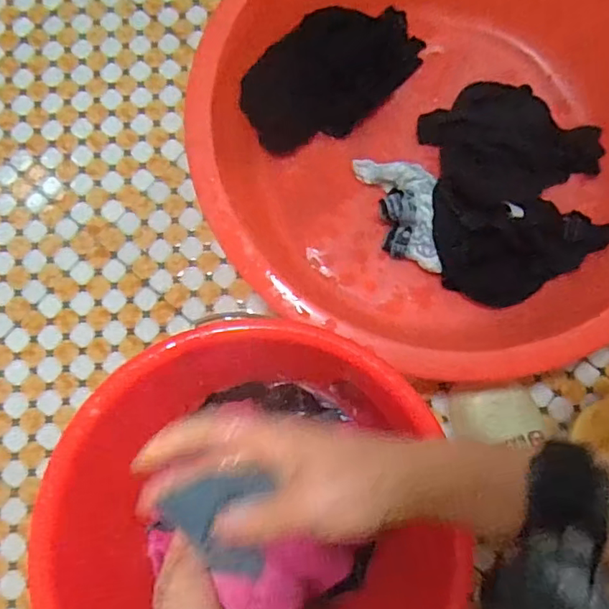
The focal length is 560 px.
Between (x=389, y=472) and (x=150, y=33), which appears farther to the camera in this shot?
(x=150, y=33)

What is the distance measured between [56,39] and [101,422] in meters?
0.68

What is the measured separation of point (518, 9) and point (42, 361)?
2.618 ft

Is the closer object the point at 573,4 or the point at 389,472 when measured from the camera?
the point at 389,472

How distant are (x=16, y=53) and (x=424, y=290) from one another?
2.277 ft

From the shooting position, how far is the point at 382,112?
80.0 centimetres

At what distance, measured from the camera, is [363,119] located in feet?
2.62

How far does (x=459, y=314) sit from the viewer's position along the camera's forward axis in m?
0.73

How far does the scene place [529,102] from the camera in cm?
73.8

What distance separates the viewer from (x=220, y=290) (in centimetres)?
74.8

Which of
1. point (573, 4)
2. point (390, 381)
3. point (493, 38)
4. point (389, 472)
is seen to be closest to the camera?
point (389, 472)

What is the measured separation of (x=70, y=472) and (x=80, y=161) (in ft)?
1.68

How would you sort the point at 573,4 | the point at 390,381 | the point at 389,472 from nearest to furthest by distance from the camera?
the point at 389,472
the point at 390,381
the point at 573,4

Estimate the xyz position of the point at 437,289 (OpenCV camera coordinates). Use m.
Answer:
(0.171, -0.019, 0.729)

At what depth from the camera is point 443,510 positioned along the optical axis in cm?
28.0

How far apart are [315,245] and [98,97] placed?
389 mm

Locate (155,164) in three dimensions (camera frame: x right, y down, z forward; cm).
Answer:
(-20.9, -19.7, 79.0)

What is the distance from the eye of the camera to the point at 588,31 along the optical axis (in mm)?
724

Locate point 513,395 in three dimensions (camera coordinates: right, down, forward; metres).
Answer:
(0.246, 0.107, 0.663)

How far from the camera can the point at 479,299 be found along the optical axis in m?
0.72

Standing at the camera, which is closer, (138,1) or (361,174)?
(361,174)

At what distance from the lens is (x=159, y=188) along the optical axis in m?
0.78

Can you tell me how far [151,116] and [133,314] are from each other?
29.1 centimetres
